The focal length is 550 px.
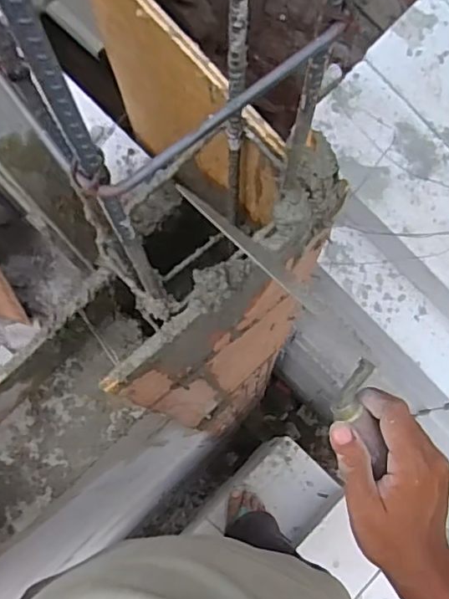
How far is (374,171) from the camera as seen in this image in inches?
41.06

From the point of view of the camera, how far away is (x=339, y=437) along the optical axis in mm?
389

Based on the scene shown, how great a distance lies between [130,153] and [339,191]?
0.325m

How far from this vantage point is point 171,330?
0.430 metres

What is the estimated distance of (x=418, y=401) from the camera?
123.2 cm

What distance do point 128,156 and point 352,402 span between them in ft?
1.404

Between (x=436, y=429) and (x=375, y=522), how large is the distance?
96.6 cm

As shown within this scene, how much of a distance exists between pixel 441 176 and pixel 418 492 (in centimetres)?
81.0

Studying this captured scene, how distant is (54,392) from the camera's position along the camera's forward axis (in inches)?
25.56

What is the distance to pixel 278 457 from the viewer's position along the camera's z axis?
1.383 m

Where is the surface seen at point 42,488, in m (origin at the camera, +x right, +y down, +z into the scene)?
(-0.194, 0.210, 0.622)

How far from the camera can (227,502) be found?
1365mm

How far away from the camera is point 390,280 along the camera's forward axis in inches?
43.24

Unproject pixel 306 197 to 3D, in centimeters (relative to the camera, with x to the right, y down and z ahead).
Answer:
(6.5, -7.1, 43.7)

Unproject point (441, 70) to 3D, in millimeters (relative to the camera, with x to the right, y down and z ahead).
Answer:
(409, -411, 1079)

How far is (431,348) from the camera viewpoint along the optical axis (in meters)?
1.048
